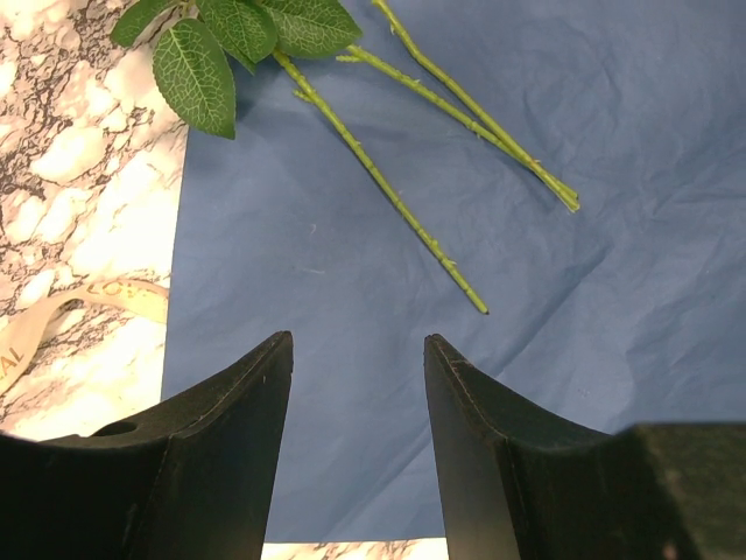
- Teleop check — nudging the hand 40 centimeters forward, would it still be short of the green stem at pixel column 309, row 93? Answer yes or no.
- No.
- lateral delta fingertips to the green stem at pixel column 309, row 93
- From here, 3.3 centimeters left.
